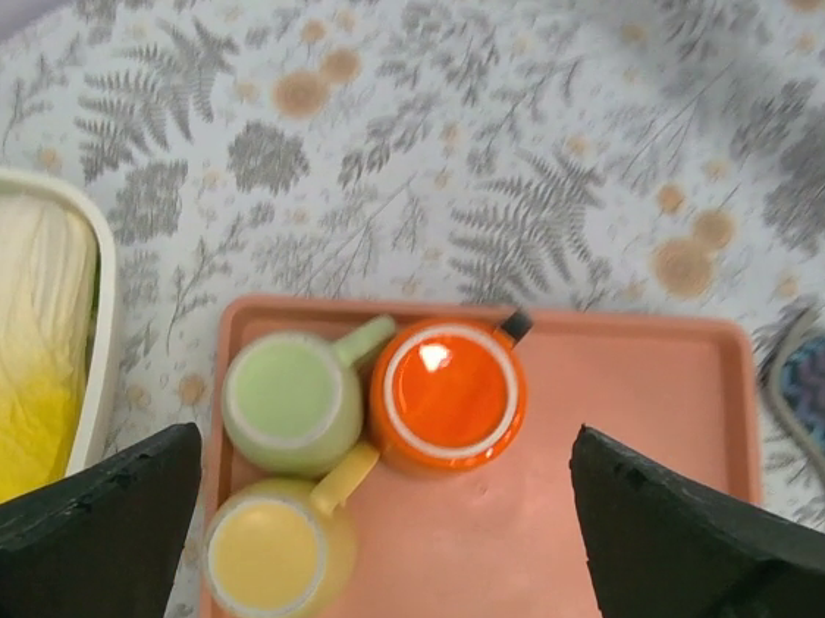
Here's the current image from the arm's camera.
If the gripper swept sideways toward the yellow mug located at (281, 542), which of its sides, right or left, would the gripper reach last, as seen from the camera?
left
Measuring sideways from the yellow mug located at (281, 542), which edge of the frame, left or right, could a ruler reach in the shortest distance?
left
